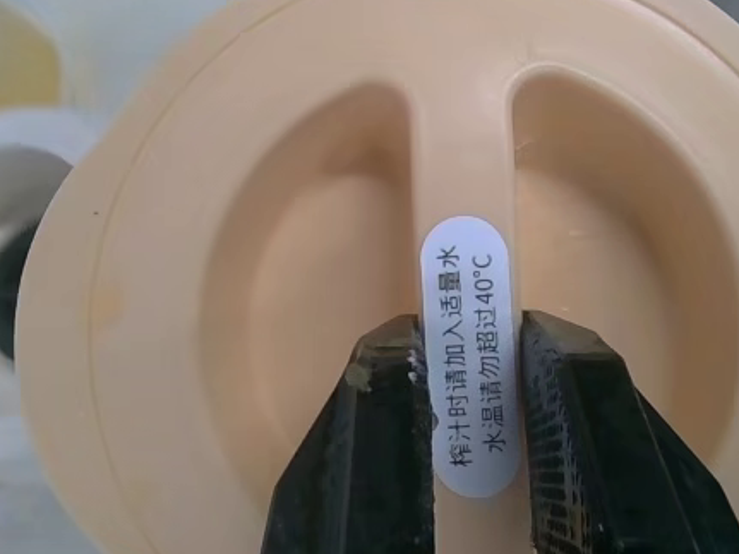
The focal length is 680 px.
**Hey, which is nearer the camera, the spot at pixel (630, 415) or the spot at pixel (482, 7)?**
the spot at pixel (630, 415)

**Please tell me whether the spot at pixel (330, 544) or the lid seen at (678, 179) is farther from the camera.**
the lid seen at (678, 179)

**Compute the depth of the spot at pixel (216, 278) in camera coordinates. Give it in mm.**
about 112 millimetres

